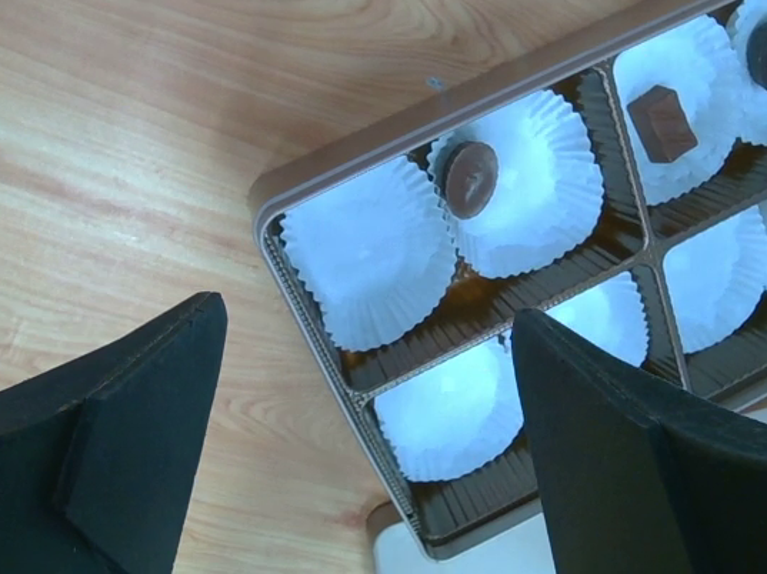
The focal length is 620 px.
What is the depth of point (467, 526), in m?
0.310
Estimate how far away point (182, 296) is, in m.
0.293
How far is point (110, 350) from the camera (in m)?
0.105
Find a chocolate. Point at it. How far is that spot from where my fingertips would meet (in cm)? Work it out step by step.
Where the fingertips would meet: pixel (366, 314), depth ≈ 14.9 cm
Chocolate: pixel (654, 110), depth ≈ 29.9 cm
Ahead = object depth - fingertip depth = 29.9 - 14.9 = 15.0 cm
Right of the fingertips ≈ 14.0 cm
Down from the fingertips ≈ -8.0 cm
Total distance = √(ahead² + right² + down²) = √(15.0² + 14.0² + (-8.0)²) = 22.0 cm
